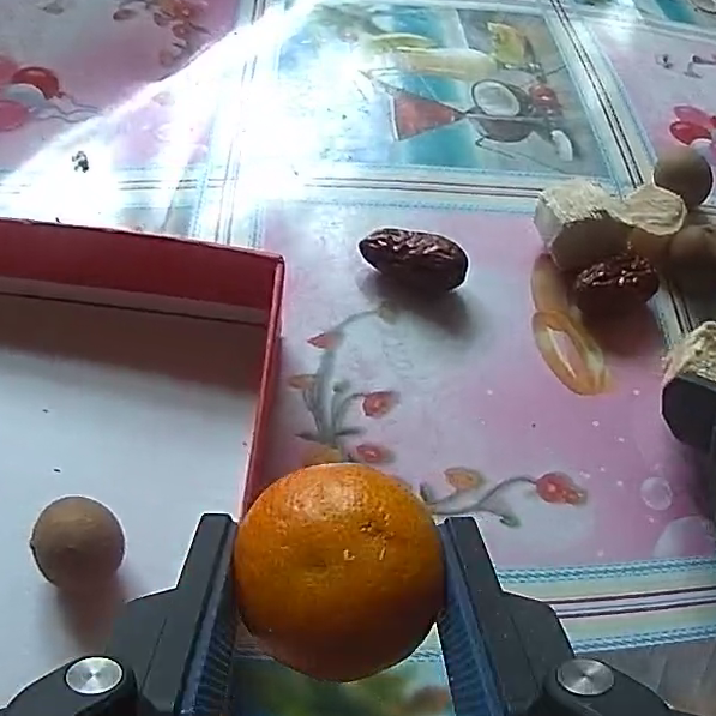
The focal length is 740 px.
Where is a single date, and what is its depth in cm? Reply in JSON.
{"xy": [413, 260], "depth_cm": 21.5}
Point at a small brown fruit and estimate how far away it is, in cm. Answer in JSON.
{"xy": [77, 536], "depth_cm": 15.0}
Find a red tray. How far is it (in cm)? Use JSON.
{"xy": [56, 254], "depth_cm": 19.5}
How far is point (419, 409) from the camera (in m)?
0.201
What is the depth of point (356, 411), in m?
0.200
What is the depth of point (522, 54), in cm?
30.2
